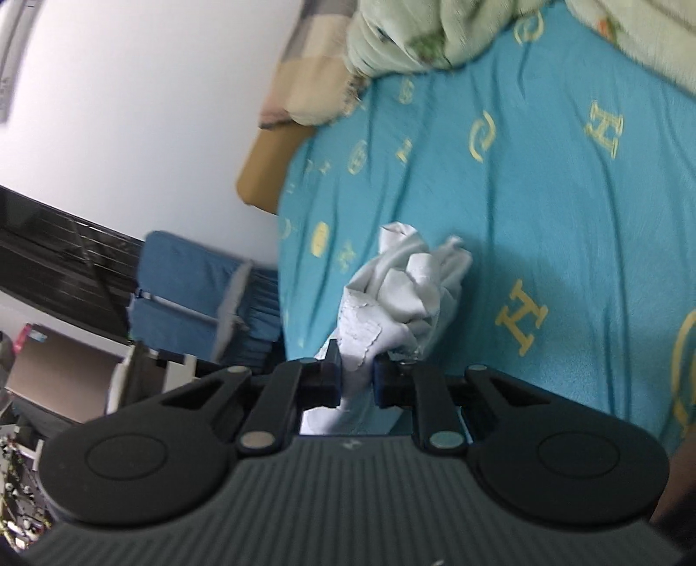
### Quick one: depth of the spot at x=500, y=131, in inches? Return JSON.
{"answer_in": 12.9}

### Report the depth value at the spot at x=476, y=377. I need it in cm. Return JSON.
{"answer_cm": 8.4}

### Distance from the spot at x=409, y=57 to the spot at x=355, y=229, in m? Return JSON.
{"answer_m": 0.314}

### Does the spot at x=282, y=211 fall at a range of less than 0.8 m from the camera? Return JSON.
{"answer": false}

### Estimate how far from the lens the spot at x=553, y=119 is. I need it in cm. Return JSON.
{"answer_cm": 26.2}

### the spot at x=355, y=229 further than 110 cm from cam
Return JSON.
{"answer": false}

